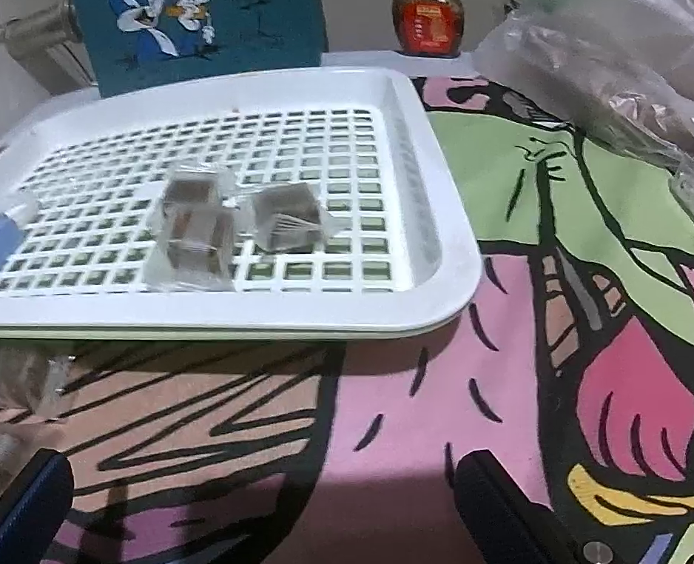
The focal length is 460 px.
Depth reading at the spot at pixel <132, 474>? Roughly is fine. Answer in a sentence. The camera depth at the spot at pixel <132, 474> is 131 millimetres.
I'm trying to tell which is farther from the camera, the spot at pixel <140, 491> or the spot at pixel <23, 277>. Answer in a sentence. Comparing the spot at pixel <23, 277> and the spot at pixel <140, 491>, the more distant object is the spot at pixel <23, 277>.
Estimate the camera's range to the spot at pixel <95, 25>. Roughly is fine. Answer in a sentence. The estimated depth of the spot at pixel <95, 25> from the camera is 393 millimetres.
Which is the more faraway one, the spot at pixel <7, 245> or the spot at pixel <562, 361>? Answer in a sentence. Between the spot at pixel <7, 245> and the spot at pixel <562, 361>, the more distant from the lens is the spot at pixel <7, 245>.
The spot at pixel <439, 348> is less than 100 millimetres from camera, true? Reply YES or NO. NO
